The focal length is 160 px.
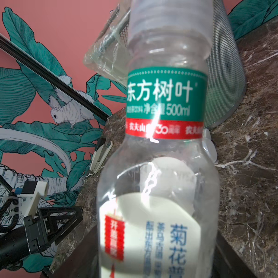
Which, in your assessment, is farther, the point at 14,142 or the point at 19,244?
the point at 14,142

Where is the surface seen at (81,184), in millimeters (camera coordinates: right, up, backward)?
(-290, -222, -823)

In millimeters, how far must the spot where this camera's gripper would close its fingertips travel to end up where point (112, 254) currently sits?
32

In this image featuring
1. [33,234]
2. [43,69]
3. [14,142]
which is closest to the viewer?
[33,234]

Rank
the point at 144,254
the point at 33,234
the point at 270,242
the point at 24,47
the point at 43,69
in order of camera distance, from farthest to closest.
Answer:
the point at 43,69
the point at 24,47
the point at 33,234
the point at 270,242
the point at 144,254

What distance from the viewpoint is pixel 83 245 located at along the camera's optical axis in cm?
7.6

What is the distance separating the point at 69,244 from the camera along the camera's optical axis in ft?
1.97

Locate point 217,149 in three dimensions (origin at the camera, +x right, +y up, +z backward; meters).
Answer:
(0.175, -0.023, -0.332)

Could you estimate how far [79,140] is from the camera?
2.860 ft

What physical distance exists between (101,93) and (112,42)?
0.66 m

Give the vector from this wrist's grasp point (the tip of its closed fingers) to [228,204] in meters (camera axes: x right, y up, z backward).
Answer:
(0.156, -0.057, -0.173)

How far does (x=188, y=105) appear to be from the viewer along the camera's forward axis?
6.3 centimetres

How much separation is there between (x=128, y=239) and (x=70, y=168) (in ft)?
2.70

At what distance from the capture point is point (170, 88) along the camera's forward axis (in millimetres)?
62

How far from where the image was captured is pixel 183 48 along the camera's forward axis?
0.211 ft

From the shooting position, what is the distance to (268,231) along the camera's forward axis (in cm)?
20.9

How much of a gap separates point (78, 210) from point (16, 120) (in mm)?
570

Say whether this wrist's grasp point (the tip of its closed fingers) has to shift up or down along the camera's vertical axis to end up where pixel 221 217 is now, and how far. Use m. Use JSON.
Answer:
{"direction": "down", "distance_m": 0.078}

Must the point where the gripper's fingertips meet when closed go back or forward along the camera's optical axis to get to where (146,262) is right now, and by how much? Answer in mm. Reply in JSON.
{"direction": "back", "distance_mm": 31}

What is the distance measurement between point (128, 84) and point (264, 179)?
0.939 ft

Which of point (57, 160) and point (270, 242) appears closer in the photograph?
point (270, 242)

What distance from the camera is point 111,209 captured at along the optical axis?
68 mm

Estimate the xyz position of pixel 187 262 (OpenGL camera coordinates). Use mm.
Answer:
(20, -46, -59)

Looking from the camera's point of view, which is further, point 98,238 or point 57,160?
point 57,160

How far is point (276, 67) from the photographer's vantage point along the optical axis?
1.042 ft

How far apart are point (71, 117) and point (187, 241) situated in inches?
35.70
